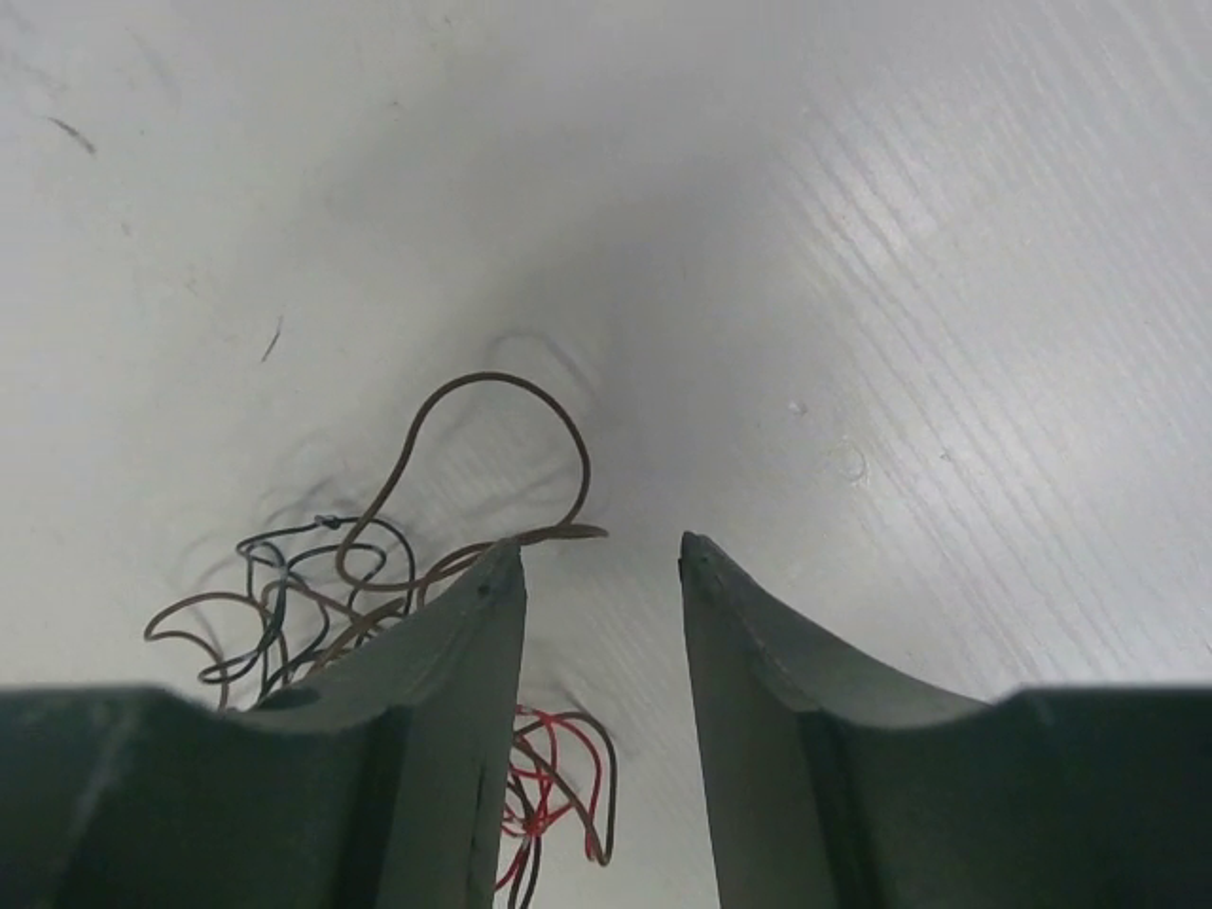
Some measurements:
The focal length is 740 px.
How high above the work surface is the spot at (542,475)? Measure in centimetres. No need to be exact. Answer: 0 cm.
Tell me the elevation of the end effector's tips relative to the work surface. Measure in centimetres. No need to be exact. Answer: 4 cm.
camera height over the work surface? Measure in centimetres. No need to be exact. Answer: 17 cm.
